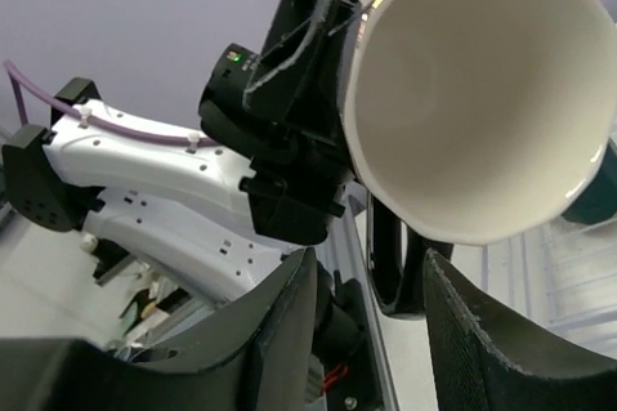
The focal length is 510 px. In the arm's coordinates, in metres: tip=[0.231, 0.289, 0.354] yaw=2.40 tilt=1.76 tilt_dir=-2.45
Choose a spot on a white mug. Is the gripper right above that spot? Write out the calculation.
White mug: pixel (484, 80)
Spot straight below the gripper: (413, 291)
Gap right in the picture ~ 0.049 m
Gap up in the picture ~ 0.058 m
Picture right, in the arm's axes = (cos(yaw), sin(yaw)) = (cos(2.40), sin(2.40)) = (-0.737, 0.675)
Picture up, in the arm's axes = (-sin(yaw), cos(yaw)) = (-0.675, -0.737)
Move = gap right * picture right + gap up * picture up = 0.049 * (-0.737, 0.675) + 0.058 * (-0.675, -0.737) = (-0.075, -0.010) m
Goal = tip + move = (0.231, 0.289) + (-0.075, -0.010) = (0.156, 0.279) m
Length of the move = sqrt((-0.075)**2 + (-0.010)**2) = 0.076 m
Lined up (within 0.02 m)? 0.076 >= 0.02, so no
